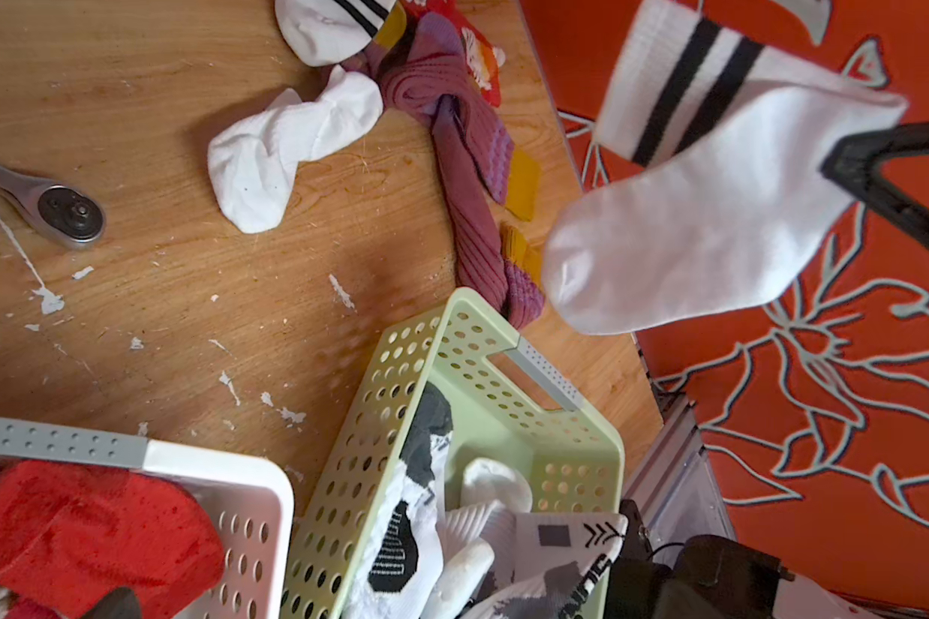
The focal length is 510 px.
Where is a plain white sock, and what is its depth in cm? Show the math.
Pixel: (299, 130)
Opposite edges: (221, 207), (352, 72)
Apparent span = √((352 - 221)² + (207 - 72)²) = 188 px
Physical span ≈ 12.5 cm
Depth = focal length · physical span / apparent span = 510 · 12.5 / 188 = 33.9 cm
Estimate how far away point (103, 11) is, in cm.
29.3
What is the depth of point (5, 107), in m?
0.254
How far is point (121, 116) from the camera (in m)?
0.289
